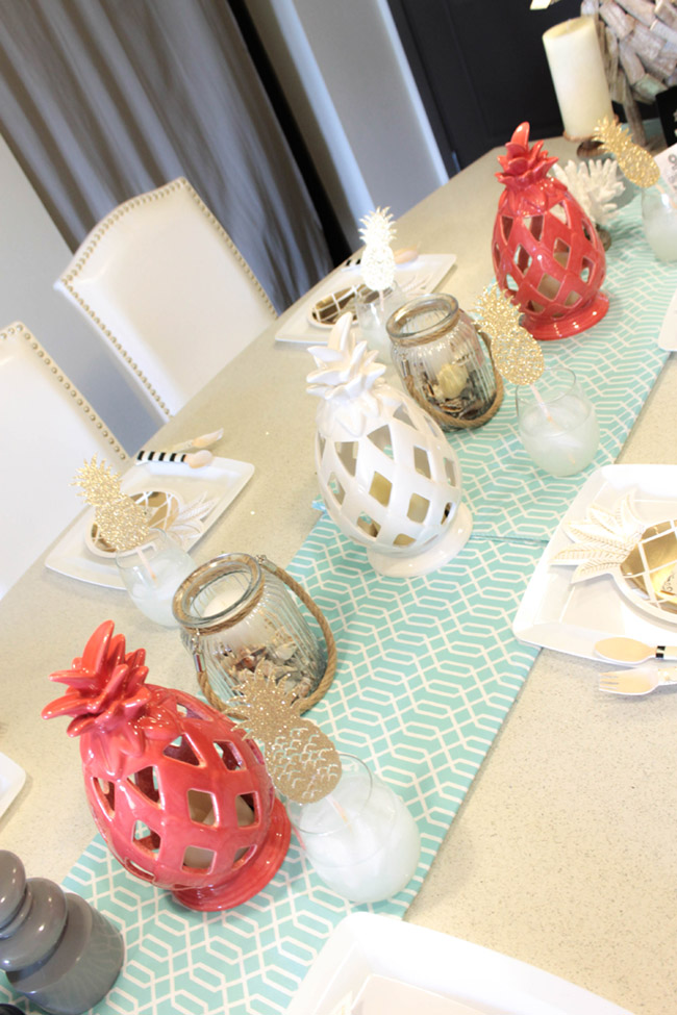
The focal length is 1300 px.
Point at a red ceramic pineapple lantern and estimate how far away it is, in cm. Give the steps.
Pixel: (170, 781)
Edges: (82, 654), (255, 893)
Size in pixels = √((255 - 82)² + (893 - 654)²) = 295 px
True size ≈ 25.3 cm
Depth = focal length × true size / size in pixels = 1300 × 25.3 / 295 = 111.5 cm
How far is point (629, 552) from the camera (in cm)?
126.3
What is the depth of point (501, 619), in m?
1.29
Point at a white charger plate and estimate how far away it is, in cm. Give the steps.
Pixel: (139, 481)
Edges: (51, 568), (247, 462)
Size in pixels = √((247 - 51)² + (568 - 462)²) = 223 px
True size ≈ 29.3 cm
Depth = focal length × true size / size in pixels = 1300 × 29.3 / 223 = 170.8 cm
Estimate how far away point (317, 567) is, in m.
1.47
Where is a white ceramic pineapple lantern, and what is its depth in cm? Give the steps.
Pixel: (384, 463)
Edges: (332, 328), (432, 569)
Size in pixels = √((432 - 332)² + (569 - 328)²) = 261 px
True size ≈ 26.6 cm
Depth = focal length × true size / size in pixels = 1300 × 26.6 / 261 = 132.5 cm
